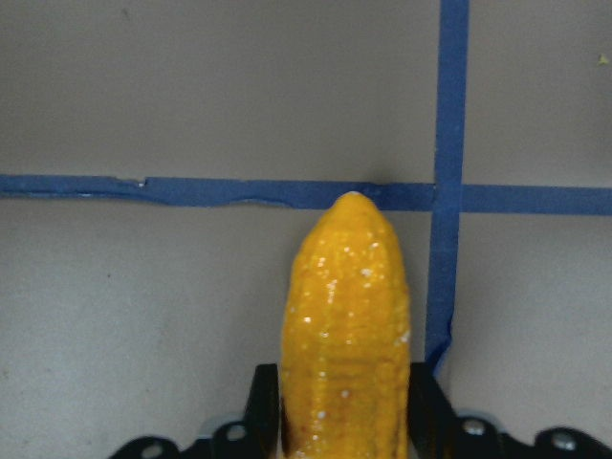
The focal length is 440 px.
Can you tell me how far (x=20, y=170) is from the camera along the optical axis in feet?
0.492

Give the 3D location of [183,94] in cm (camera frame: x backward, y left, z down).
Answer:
(-14.9, 4.3, -4.4)

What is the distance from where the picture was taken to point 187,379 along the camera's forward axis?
0.159m

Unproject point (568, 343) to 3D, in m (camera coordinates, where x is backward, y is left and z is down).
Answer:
(-0.161, -0.094, 0.043)

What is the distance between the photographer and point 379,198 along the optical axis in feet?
0.503

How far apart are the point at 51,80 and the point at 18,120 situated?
0.018 m

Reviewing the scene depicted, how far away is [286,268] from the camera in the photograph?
15.6cm

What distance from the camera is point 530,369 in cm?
16.2

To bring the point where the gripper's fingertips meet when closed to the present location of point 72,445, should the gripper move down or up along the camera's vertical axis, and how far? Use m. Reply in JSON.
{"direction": "down", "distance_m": 0.020}

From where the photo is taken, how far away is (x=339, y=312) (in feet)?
0.417

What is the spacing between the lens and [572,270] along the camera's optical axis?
0.519ft

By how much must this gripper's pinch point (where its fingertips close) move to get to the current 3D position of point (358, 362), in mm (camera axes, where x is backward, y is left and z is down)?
(34, -2, -21)

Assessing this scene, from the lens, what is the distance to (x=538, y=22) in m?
0.148

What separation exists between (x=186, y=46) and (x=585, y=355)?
0.587ft

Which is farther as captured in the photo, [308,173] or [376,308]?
[308,173]

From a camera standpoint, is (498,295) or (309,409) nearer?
(309,409)

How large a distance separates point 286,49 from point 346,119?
0.031 metres

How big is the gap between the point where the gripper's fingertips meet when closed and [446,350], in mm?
41

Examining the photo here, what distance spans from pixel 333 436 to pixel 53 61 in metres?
0.149

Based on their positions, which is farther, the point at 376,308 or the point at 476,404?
the point at 476,404

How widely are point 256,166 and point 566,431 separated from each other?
0.116 metres

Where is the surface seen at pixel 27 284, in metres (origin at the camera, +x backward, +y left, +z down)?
(-0.154, 0.100, 0.020)

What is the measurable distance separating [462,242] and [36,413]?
0.165 metres

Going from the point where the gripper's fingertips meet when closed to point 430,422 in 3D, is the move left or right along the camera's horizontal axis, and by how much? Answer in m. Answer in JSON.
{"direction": "right", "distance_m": 0.022}

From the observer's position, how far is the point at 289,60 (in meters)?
0.148
